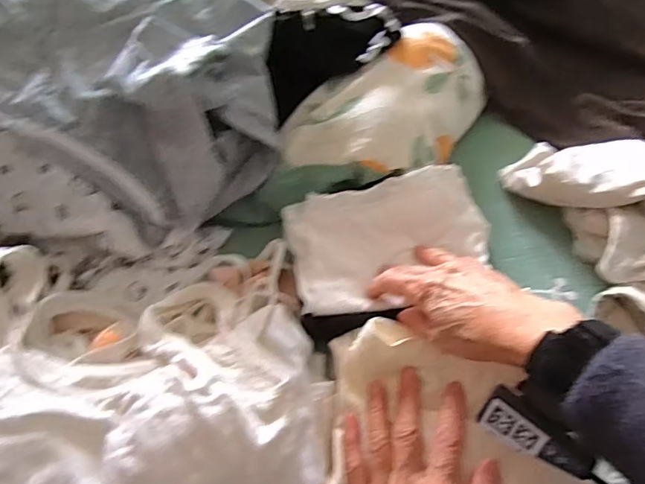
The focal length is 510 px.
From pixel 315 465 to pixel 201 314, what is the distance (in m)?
0.162

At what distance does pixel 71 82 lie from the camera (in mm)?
479

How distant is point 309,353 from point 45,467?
19.0 centimetres

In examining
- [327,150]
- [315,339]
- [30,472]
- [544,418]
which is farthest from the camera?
[327,150]

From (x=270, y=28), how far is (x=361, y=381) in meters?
0.338

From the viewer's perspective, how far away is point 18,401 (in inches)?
14.34

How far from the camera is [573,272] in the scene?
1.473 ft

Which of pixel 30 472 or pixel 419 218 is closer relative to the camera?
pixel 30 472

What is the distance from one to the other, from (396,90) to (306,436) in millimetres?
319

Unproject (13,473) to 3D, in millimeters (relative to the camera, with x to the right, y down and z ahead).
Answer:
(-192, 145, 341)

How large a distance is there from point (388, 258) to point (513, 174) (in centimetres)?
15.2

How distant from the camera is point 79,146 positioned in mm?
469

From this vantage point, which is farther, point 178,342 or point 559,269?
point 559,269

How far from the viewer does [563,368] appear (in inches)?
10.71

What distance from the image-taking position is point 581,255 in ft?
1.488

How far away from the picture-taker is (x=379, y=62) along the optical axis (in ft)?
1.646

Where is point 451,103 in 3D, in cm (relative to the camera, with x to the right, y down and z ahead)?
(13.9, -14.8, 52.8)

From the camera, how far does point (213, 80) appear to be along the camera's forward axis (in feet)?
1.525

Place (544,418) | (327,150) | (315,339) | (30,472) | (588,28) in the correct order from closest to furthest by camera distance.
(544,418), (30,472), (315,339), (327,150), (588,28)

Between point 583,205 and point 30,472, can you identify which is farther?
point 583,205

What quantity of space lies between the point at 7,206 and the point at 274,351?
299 mm

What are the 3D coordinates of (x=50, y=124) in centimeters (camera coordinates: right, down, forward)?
(-23.6, -10.3, 46.2)

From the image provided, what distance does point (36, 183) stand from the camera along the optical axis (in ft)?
1.593
